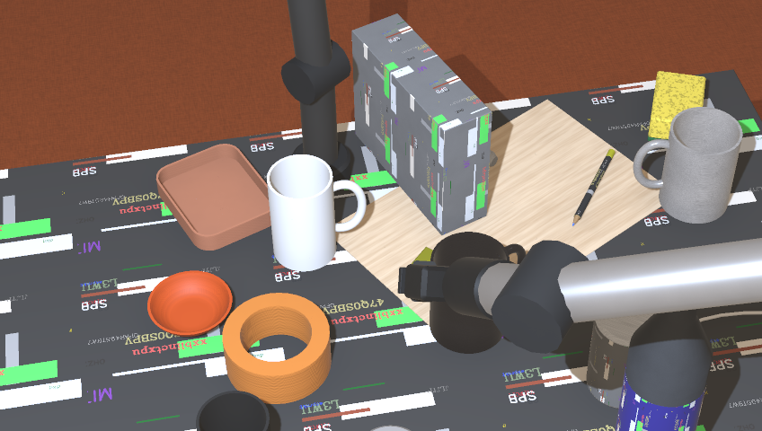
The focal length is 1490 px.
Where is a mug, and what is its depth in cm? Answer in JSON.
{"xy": [306, 217], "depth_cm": 163.0}
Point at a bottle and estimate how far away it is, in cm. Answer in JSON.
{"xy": [665, 374], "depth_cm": 134.1}
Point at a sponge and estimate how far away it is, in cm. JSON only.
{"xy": [673, 101], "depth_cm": 182.9}
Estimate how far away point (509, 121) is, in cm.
186.3
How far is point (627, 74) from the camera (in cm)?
283.9
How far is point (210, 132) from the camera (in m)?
2.74
